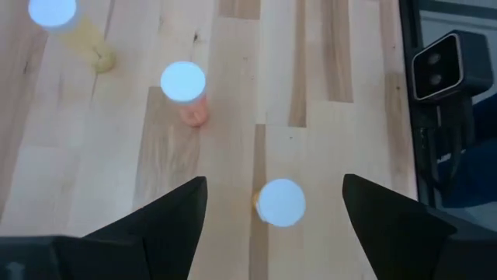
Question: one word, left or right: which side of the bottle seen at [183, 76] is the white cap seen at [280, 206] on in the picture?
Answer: Right

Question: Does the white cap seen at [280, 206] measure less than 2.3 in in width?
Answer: Yes

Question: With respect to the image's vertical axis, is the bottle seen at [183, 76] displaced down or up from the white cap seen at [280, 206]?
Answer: Up

